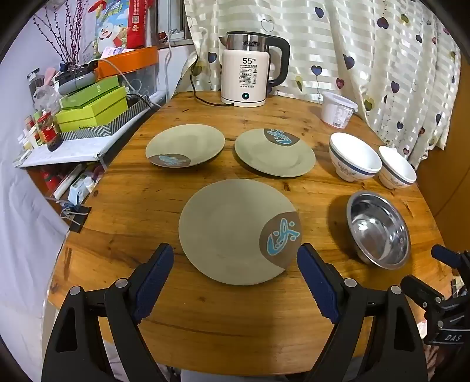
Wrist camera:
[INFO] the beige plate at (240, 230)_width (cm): 14.8
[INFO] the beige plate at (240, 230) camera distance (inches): 8.6
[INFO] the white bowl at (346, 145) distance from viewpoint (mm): 294
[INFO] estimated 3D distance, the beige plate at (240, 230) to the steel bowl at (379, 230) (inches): 8.9
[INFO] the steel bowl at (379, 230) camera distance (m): 0.217
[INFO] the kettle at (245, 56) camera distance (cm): 37.9
